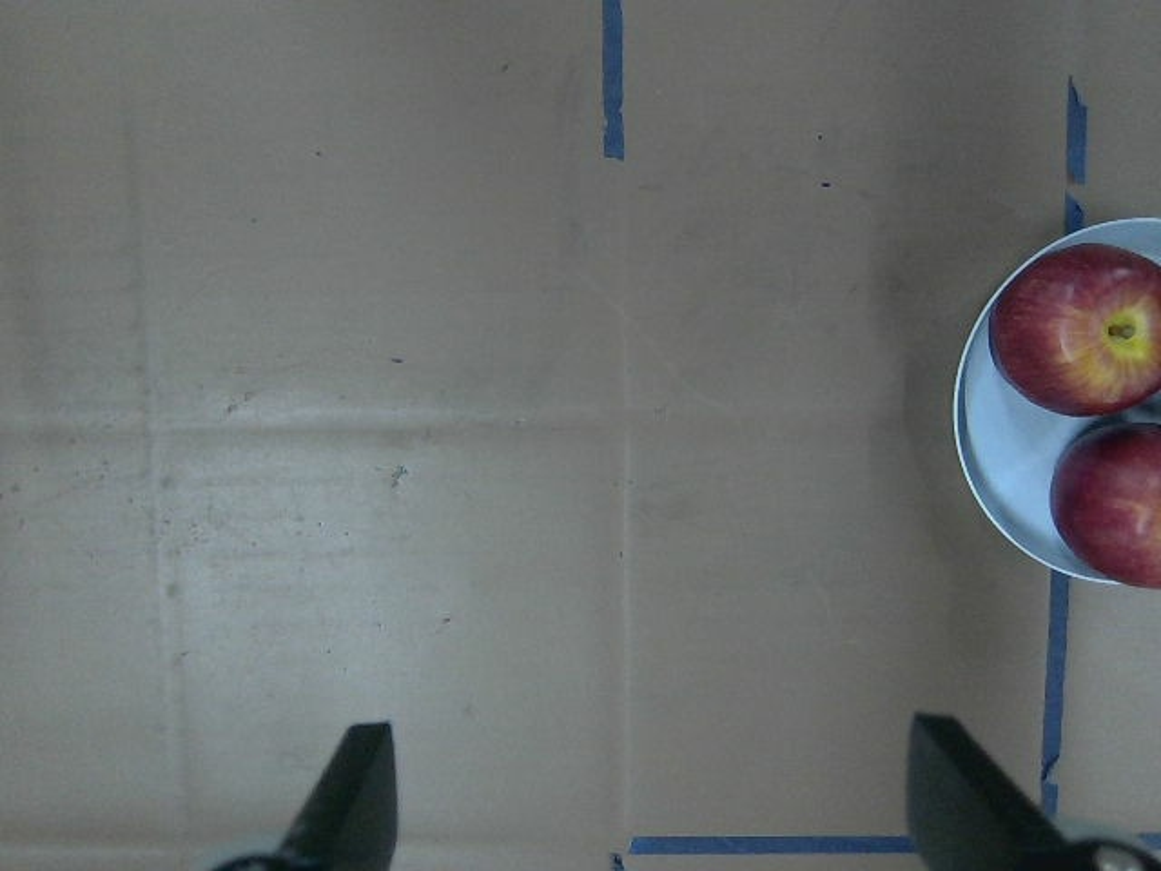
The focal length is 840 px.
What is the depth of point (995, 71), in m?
0.417
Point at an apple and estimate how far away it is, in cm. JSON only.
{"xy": [1074, 325], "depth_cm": 36.0}
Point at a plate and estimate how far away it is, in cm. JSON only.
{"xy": [1009, 440], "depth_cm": 42.6}
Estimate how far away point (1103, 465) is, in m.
0.389
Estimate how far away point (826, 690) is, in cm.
45.2
